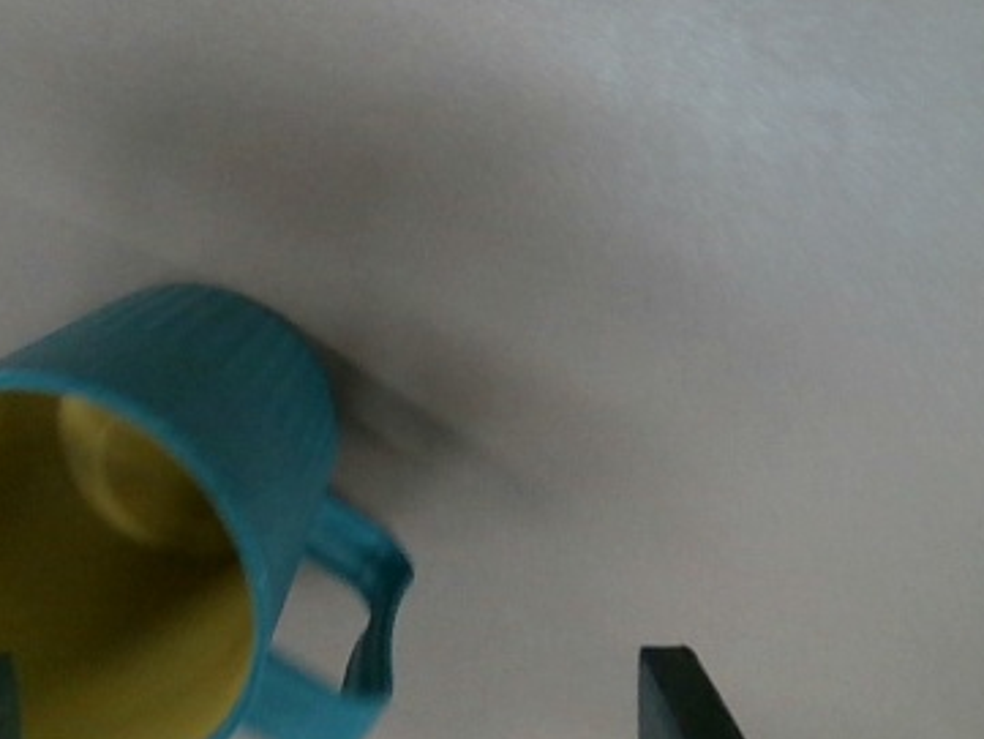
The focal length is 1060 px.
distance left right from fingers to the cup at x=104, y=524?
It's 0.065 m to the left.

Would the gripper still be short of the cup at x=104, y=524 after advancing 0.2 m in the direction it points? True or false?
false

